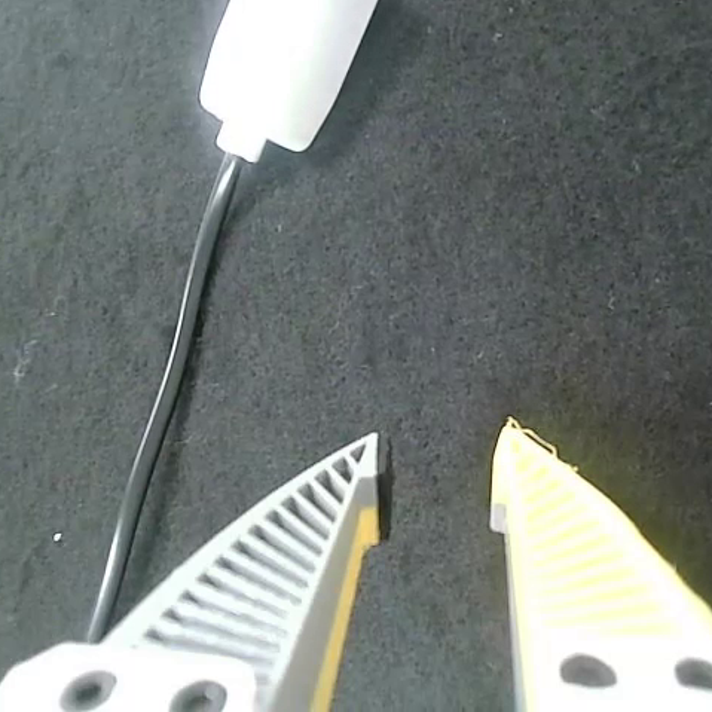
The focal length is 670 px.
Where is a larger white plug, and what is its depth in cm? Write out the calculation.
Location: (281, 51)
Edge pixels: (215, 39), (337, 90)
Apparent size = sqrt((337 - 215)^2 + (90 - 39)^2) = 132 px
True size ≈ 3.3 cm
Distance from the camera = focal length * true size / apparent size = 670 * 3.3 / 132 = 16.8 cm
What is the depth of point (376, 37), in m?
0.18
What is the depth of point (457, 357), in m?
0.16
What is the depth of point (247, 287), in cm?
18.4
